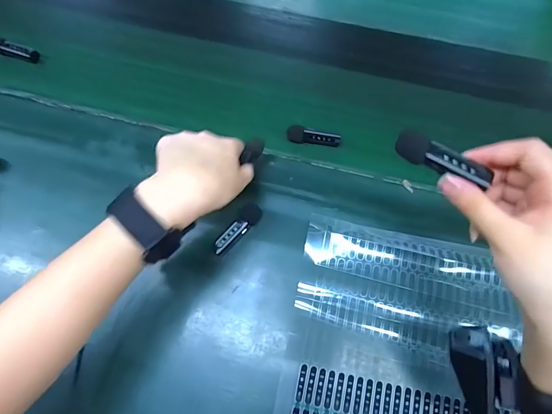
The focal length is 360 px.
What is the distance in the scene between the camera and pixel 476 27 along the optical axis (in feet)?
2.75

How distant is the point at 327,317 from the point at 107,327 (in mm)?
218

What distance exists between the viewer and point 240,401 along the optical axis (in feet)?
1.09

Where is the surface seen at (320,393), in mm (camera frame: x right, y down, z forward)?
(42, 174, 330)

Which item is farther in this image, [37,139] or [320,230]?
[37,139]

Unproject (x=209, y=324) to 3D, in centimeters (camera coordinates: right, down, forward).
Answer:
(-6.6, 11.7, 36.1)

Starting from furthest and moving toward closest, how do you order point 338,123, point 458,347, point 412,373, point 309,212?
point 338,123 → point 309,212 → point 412,373 → point 458,347

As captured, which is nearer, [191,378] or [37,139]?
[191,378]

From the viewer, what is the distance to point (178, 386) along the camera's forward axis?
1.122 feet

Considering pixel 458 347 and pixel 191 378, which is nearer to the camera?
pixel 458 347

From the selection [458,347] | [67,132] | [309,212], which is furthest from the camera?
[67,132]

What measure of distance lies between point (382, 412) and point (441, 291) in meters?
0.13

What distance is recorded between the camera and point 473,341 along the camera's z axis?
236 mm

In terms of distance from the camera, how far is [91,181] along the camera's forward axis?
0.42 m

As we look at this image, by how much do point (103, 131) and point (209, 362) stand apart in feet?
0.97

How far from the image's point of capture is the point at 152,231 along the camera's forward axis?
0.856ft

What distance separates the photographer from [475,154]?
22.0cm

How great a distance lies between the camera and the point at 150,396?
34.2cm

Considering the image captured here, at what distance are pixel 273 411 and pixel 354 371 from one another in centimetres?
8.3

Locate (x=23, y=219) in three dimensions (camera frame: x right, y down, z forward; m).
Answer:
(-0.275, 0.014, 0.409)

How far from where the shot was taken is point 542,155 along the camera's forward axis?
19.4 centimetres

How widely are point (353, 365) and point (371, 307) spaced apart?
58 mm

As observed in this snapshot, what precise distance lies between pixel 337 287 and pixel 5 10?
5.103 feet
